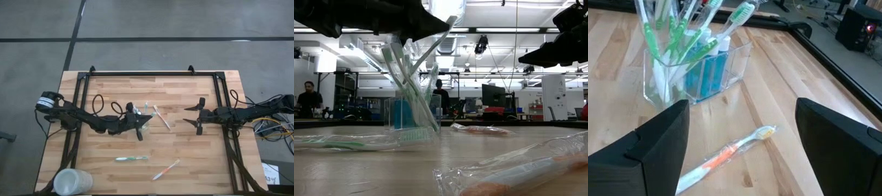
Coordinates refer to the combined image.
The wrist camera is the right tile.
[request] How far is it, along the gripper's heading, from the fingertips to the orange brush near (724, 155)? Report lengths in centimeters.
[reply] 13.4
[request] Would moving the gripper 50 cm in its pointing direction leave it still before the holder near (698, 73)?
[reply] nope
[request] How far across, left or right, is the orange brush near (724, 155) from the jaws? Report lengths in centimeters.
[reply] left by 1.0
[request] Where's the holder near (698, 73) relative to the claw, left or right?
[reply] left
